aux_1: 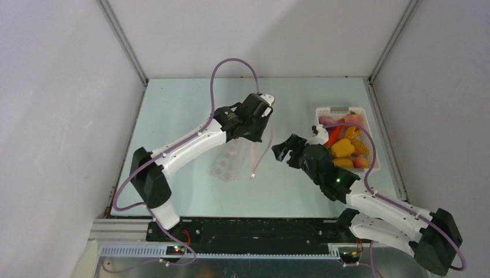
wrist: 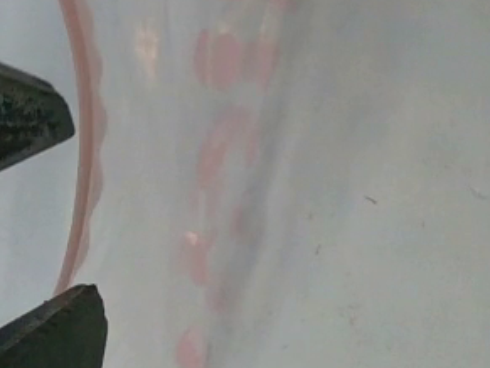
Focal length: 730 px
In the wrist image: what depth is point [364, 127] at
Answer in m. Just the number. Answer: 0.346
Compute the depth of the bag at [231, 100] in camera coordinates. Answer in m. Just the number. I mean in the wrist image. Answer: 0.414
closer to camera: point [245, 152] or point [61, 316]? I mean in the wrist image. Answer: point [61, 316]
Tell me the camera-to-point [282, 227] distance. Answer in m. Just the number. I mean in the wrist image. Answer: 0.370
